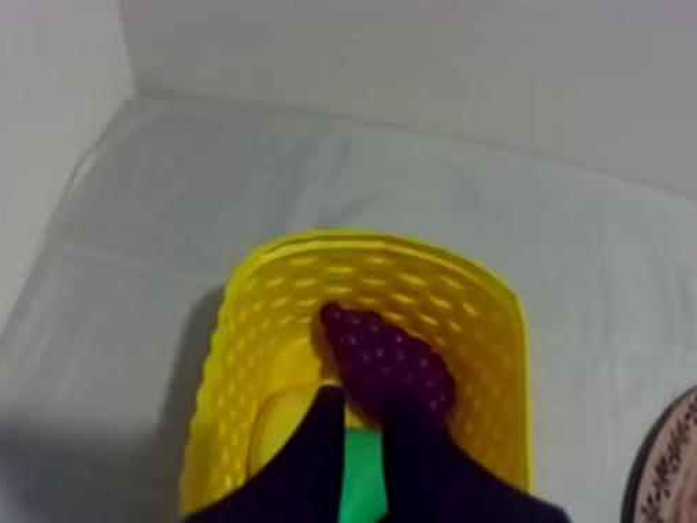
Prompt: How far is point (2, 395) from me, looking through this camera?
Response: About 38.1cm

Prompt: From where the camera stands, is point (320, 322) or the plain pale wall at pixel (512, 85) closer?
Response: Point (320, 322)

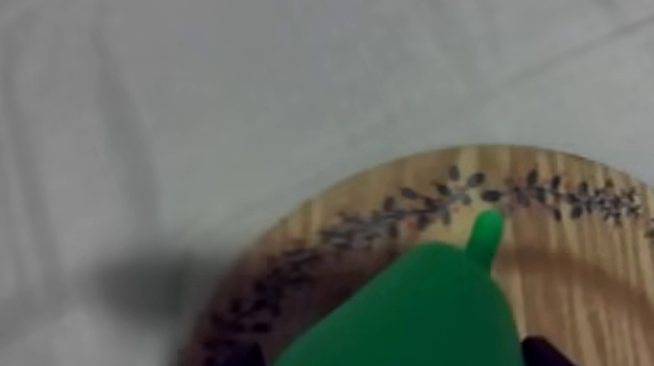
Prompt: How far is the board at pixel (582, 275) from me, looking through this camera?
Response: About 23.7cm

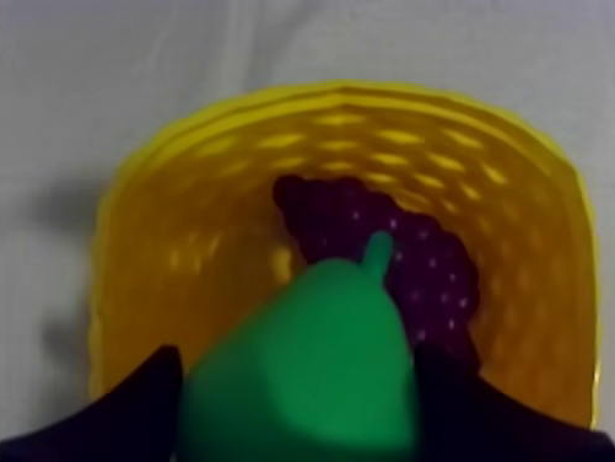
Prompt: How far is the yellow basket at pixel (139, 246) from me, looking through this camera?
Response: About 20.0cm

